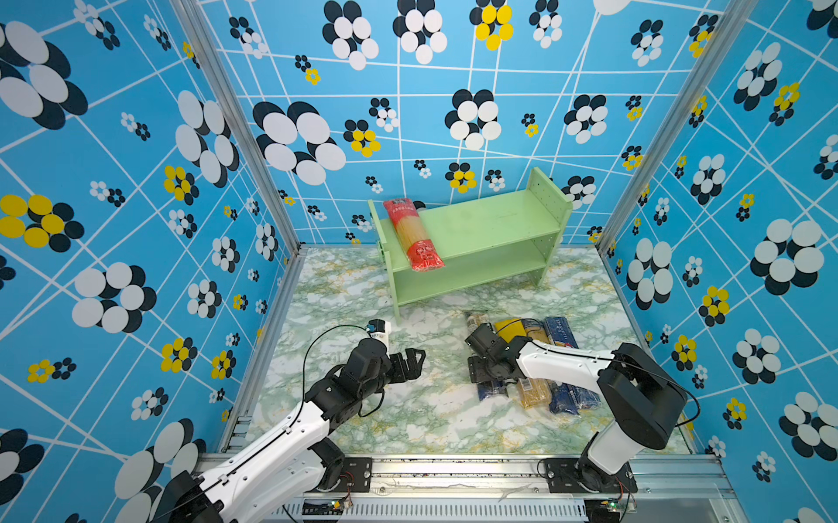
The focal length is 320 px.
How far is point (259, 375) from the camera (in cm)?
93.2
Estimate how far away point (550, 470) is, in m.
0.751
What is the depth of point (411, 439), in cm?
80.4
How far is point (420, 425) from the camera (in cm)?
82.7
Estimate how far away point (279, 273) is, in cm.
117.1
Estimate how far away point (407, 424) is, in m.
0.826
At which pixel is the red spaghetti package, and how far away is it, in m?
(423, 254), 0.764 m
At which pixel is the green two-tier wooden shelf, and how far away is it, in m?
(503, 237), 0.873 m
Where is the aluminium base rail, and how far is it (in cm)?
(352, 490), 73.0 cm
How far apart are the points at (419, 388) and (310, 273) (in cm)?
57.3
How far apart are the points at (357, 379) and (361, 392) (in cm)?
4.4
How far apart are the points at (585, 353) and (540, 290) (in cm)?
57.6
